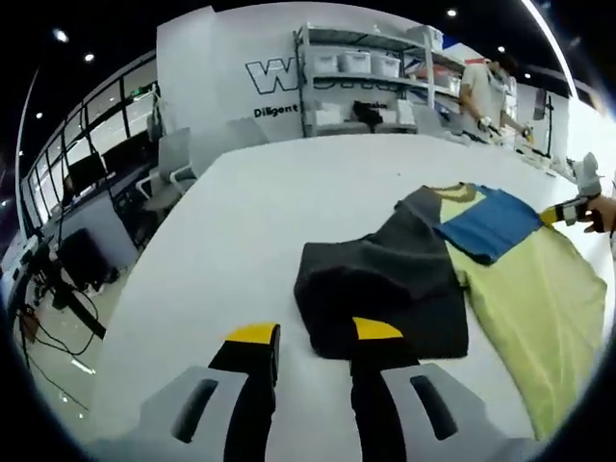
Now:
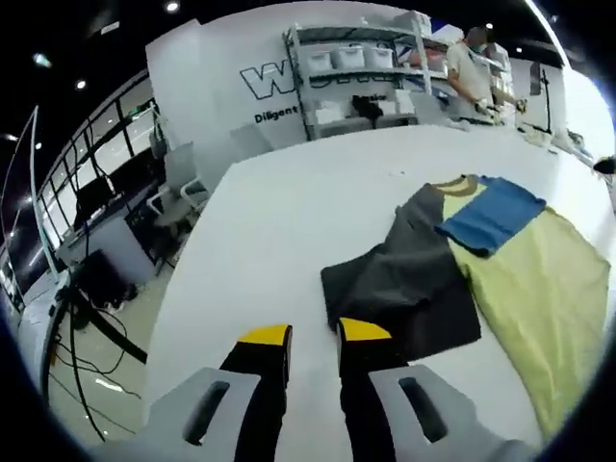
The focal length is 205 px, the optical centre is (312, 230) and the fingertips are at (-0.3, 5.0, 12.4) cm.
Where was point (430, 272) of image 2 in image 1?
[426, 274]
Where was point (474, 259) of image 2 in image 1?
[474, 265]
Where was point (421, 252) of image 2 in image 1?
[417, 252]
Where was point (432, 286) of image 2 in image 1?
[426, 291]
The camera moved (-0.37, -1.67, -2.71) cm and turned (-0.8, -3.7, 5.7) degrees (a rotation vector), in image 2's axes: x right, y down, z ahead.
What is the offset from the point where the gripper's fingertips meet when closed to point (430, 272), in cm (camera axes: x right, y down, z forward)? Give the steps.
In image 1: (426, 274)
Lens distortion: too large to triangulate
Depth by eye ≈ 19.0 cm
Right of the camera ≈ 12.7 cm
Down from the camera ≈ 4.5 cm
From the fingertips = (right, down, depth) − fingertips = (12.7, 4.5, 19.0) − (-0.3, 5.0, 12.4) = (13.0, -0.5, 6.6) cm
Is that point where the fingertips would close? no
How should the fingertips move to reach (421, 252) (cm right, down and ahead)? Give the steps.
In image 1: (417, 252)
Lens distortion: too large to triangulate
Depth by eye ≈ 21.6 cm
Right of the camera ≈ 12.8 cm
Down from the camera ≈ 2.6 cm
From the fingertips = (right, down, depth) − fingertips = (12.8, 2.6, 21.6) − (-0.3, 5.0, 12.4) = (13.1, -2.4, 9.2) cm
Is that point where the fingertips would close? no
